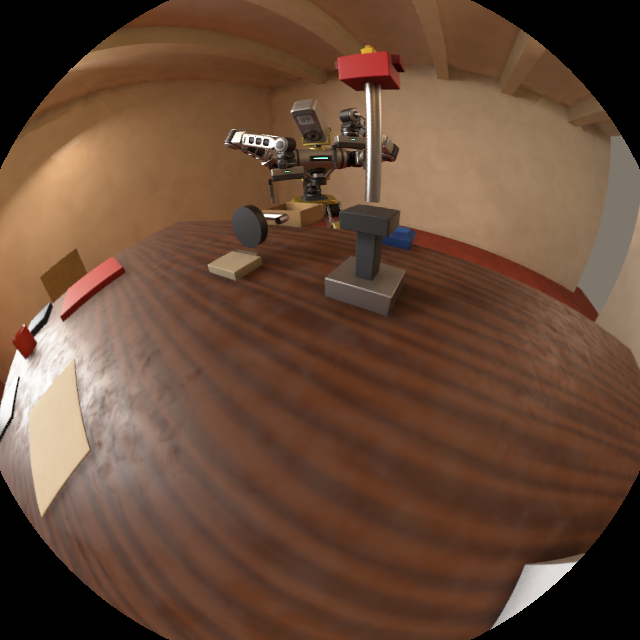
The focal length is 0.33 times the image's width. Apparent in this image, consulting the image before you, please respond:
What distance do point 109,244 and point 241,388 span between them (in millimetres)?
3307

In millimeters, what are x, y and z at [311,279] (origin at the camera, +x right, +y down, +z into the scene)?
(-16, -77, 399)

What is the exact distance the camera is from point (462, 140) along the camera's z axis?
1847 millimetres

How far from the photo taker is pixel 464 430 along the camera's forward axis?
0.168 meters

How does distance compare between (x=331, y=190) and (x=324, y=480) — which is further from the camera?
(x=331, y=190)

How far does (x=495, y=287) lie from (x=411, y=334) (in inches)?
12.20

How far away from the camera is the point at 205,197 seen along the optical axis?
280.3cm

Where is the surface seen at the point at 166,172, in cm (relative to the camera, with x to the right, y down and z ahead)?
(-225.6, -216.7, 201.6)

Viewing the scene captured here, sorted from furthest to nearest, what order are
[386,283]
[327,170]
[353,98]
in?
[353,98] → [327,170] → [386,283]

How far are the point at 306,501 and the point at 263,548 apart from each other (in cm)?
6.1

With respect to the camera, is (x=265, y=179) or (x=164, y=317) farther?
(x=265, y=179)

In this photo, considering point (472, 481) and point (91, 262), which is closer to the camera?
point (472, 481)

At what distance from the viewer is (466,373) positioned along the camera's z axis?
8.71 inches

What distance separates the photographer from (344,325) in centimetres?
29.9

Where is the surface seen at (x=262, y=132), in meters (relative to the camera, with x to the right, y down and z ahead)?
(-1.163, -3.791, 3.021)

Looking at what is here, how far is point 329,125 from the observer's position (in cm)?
270.4

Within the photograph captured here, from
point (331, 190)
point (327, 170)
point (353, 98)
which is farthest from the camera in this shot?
point (331, 190)

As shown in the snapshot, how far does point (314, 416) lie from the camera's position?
19.9cm

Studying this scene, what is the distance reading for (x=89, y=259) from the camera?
4.976ft

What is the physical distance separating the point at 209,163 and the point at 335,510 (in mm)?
4109

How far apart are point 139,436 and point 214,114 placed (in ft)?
14.210

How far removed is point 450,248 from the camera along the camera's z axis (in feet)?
8.490

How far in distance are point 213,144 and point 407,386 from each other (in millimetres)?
4167
